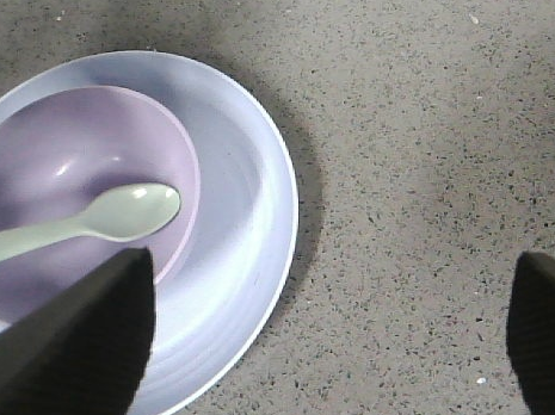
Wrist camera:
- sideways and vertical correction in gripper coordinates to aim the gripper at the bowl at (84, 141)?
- left: 149mm / down: 57mm
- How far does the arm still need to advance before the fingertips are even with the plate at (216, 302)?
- about 174mm
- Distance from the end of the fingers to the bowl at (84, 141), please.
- about 282mm
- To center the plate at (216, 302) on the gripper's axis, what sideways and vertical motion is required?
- left: 65mm / down: 130mm
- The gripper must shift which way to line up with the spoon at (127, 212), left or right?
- left
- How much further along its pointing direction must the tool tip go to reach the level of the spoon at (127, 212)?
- about 202mm
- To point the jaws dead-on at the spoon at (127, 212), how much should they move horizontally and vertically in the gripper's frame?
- left: 118mm / down: 89mm
